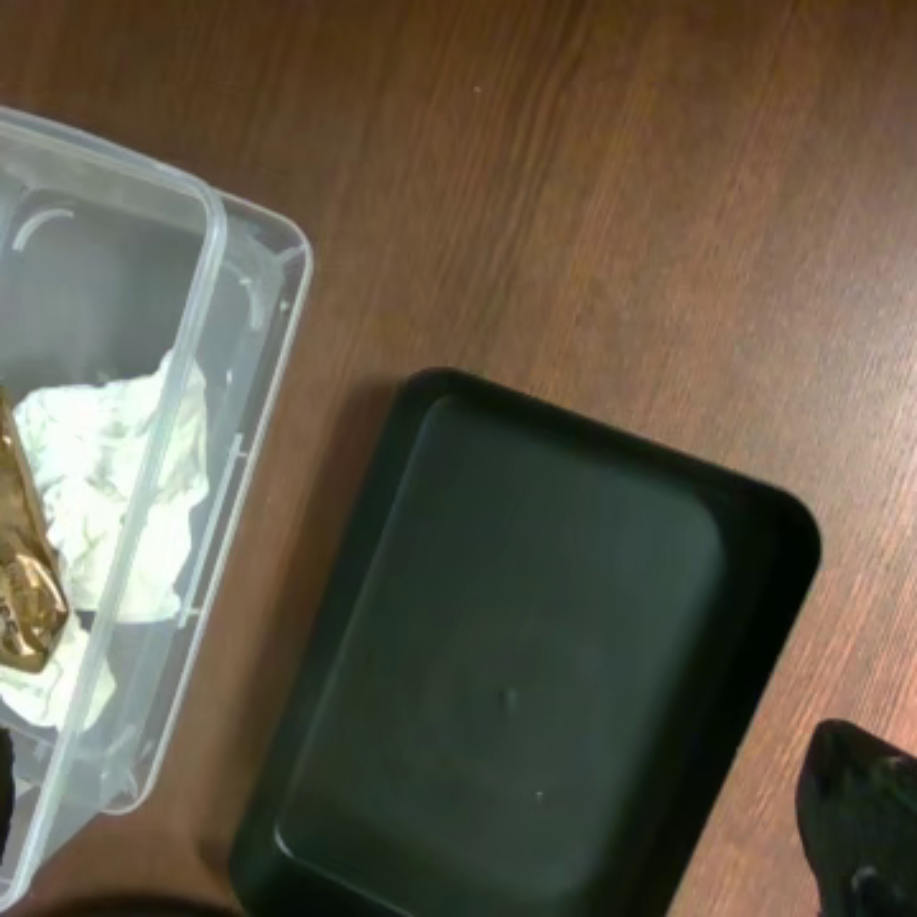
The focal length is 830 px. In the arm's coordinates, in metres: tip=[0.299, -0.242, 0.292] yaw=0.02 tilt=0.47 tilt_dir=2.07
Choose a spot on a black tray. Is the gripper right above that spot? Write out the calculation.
Black tray: pixel (569, 582)
Where the gripper would land: (551, 524)
Error right in the picture ≈ 0.008 m
Error up in the picture ≈ -0.026 m
Picture right, in the arm's axes = (cos(yaw), sin(yaw)) = (cos(0.02), sin(0.02)) = (1.000, 0.020)
Picture up, in the arm's axes = (-sin(yaw), cos(yaw)) = (-0.020, 1.000)
Move = error right × picture right + error up × picture up = 0.008 × (1.000, 0.020) + (-0.026) × (-0.020, 1.000) = (0.009, -0.026) m
Target = tip + move = (0.299, -0.242) + (0.009, -0.026) = (0.308, -0.268) m
Distance to move = √(0.009² + (-0.026)²) = 0.028 m
Lined up (within 0.02 m)? 0.028 ≥ 0.02, so no
